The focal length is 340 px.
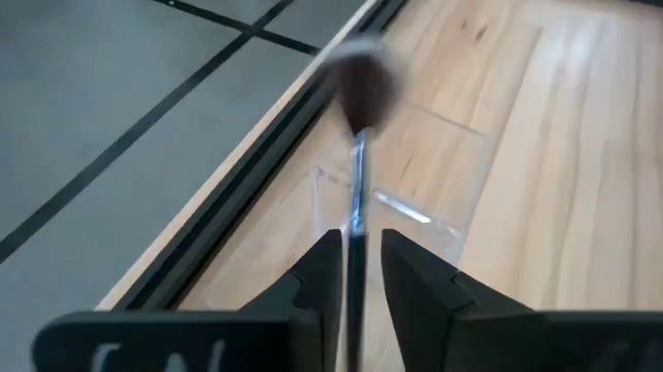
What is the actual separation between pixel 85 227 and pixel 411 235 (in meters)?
1.244

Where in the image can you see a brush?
(357, 154)

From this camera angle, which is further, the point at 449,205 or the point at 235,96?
the point at 235,96

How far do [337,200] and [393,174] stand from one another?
0.144 feet

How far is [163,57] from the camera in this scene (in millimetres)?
1575

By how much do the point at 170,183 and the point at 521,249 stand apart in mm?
1207

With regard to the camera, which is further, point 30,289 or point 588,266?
point 30,289

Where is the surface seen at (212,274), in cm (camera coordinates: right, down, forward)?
(-7.0, 5.1, 19.5)

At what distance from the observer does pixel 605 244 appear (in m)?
0.204

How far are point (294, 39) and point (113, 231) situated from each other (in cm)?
116.9

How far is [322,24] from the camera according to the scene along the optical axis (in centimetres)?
173.9

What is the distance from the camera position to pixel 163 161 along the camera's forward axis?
4.091 feet

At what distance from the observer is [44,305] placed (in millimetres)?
970

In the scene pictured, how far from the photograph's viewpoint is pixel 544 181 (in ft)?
0.750

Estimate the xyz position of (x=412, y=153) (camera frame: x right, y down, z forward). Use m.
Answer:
(0.058, -0.023, 0.242)

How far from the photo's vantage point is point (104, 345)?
35mm

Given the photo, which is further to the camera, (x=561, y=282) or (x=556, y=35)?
(x=556, y=35)

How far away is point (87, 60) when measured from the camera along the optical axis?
1.561m
